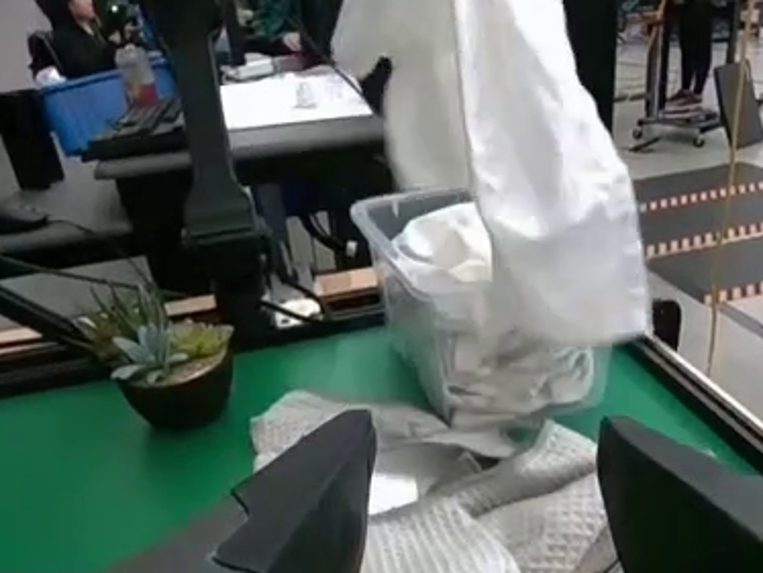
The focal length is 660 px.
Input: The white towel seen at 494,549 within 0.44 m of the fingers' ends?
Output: yep
